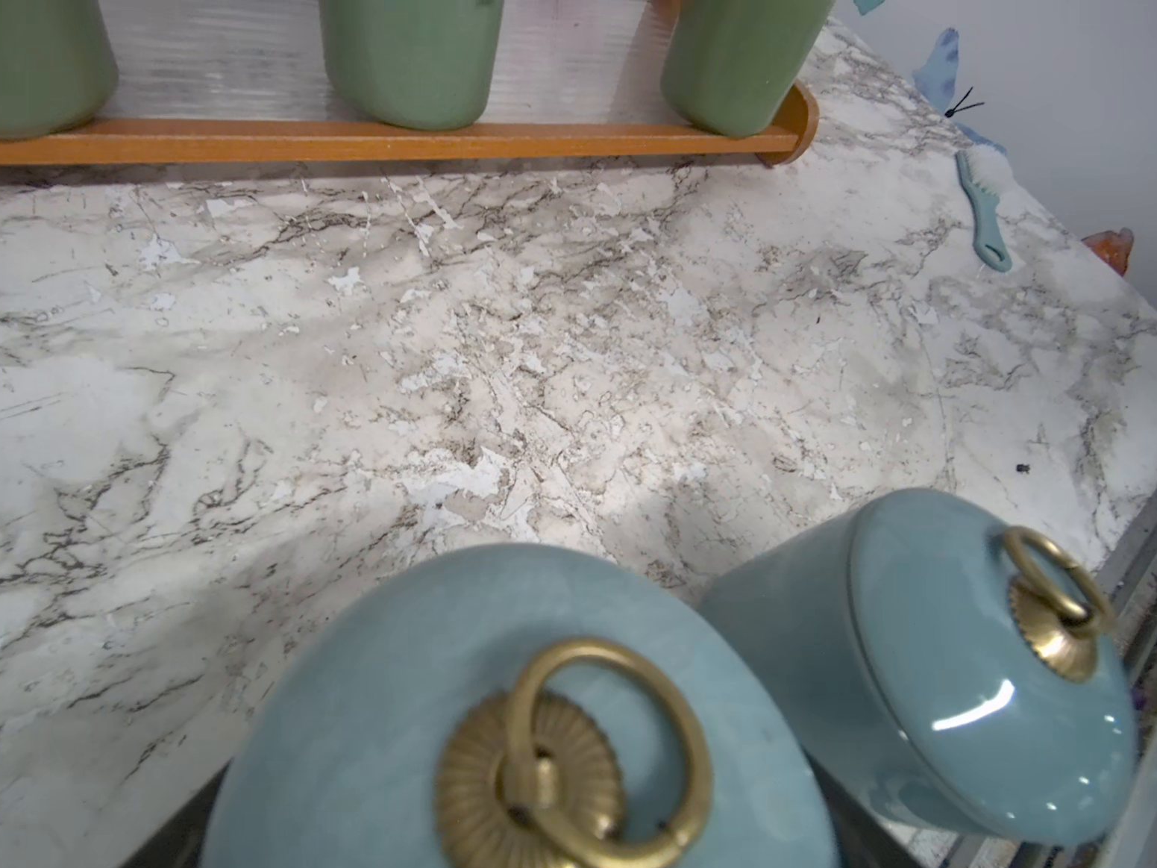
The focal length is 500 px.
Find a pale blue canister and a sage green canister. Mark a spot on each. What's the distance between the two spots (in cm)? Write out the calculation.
Pale blue canister: at (918, 626), depth ≈ 10.8 cm
Sage green canister: at (739, 48), depth ≈ 26.2 cm
Gap across the image ≈ 23.6 cm
Depth gap = 26.2 - 10.8 = 15.4 cm
Distance = sqrt(gap across the image^2 + depth gap^2) = sqrt(23.6^2 + 15.4^2) = 28.2 cm
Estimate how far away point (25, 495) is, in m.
0.14
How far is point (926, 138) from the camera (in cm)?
46.3
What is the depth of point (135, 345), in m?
0.17
